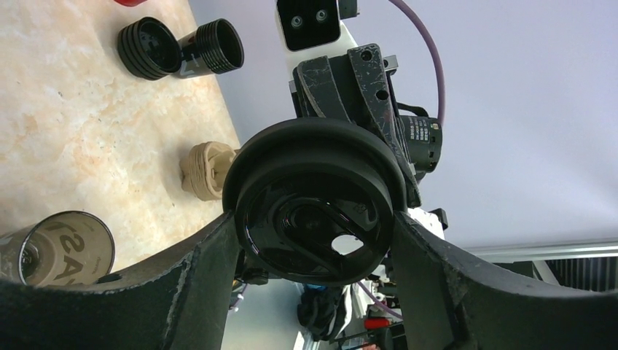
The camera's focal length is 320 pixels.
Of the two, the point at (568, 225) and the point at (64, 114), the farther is the point at (568, 225).
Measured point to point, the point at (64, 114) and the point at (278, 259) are 42.1 centimetres apart.
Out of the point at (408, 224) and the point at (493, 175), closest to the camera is the point at (408, 224).
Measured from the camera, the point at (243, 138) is 88.9 centimetres away.
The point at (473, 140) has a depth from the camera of 71.3 centimetres.
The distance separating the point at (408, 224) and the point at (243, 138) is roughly 81.4 centimetres.
